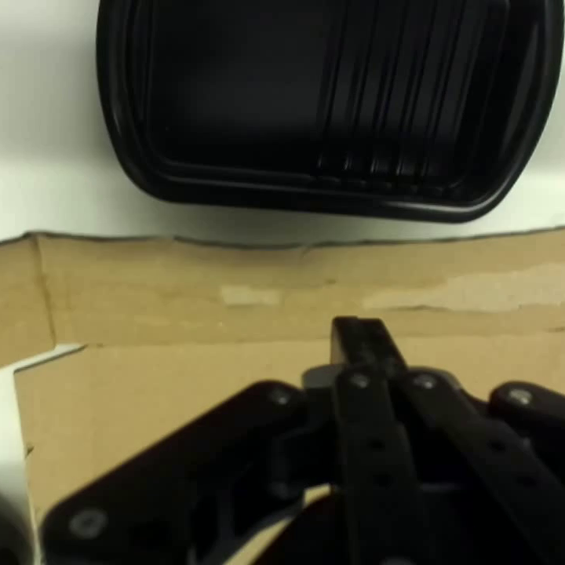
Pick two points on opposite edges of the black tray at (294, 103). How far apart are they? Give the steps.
Actual span ≈ 24.8 cm
Opposite edges: (103, 111), (549, 111)
Apparent span = 549 - 103 = 446 px
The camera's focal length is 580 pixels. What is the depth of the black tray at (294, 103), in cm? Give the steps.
Distance from the camera = focal length · actual span / apparent span = 580 · 24.8 / 446 = 32.3 cm
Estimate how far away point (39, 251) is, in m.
0.18
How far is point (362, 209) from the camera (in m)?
0.34
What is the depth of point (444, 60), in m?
0.34
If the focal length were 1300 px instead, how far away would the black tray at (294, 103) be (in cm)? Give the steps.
Distance from the camera = focal length · actual span / apparent span = 1300 · 24.8 / 446 = 72.3 cm
